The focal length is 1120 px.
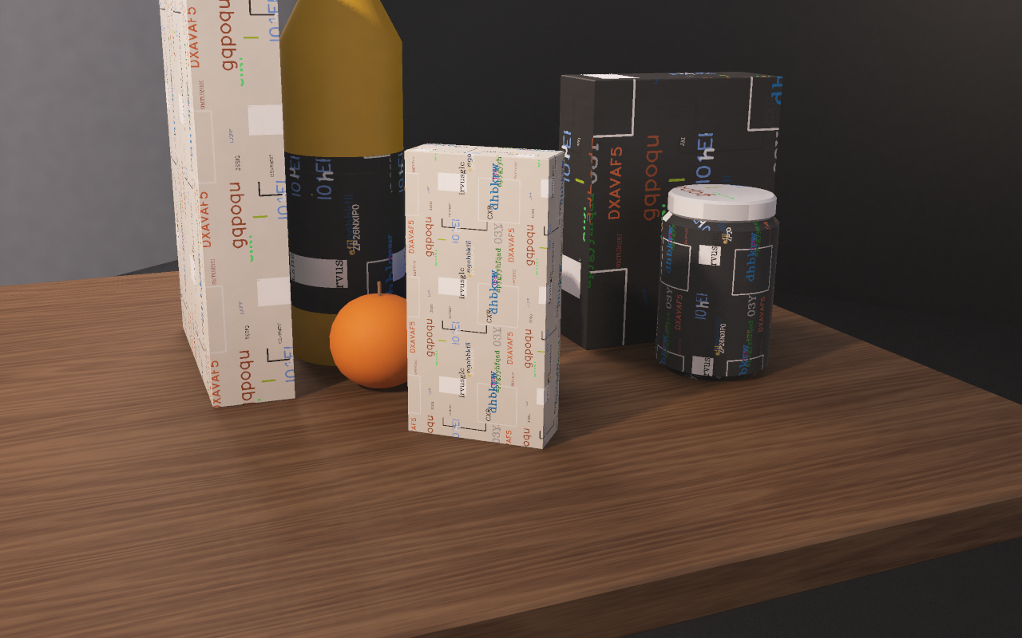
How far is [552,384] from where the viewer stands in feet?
2.255

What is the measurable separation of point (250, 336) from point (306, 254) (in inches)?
3.83

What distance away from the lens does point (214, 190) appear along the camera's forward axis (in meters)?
0.703

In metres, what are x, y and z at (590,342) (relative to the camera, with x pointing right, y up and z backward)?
(0.062, -0.018, -0.871)

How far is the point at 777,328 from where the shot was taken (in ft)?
3.068

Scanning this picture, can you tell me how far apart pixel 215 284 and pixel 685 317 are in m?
0.324

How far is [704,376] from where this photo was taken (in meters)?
0.801

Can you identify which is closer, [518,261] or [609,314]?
[518,261]

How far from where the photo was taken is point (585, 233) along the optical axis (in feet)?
2.795

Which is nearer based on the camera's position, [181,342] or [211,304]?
[211,304]

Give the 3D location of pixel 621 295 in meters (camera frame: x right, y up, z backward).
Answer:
(0.086, 0.018, -0.871)

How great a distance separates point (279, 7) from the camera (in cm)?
511.5

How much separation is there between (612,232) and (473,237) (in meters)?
0.219

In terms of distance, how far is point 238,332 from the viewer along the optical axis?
28.87 inches

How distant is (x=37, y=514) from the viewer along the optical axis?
590 millimetres

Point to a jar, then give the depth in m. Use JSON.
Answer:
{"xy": [717, 281], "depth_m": 0.780}

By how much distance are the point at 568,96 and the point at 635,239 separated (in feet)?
0.399

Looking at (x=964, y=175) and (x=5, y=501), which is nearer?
(x=5, y=501)
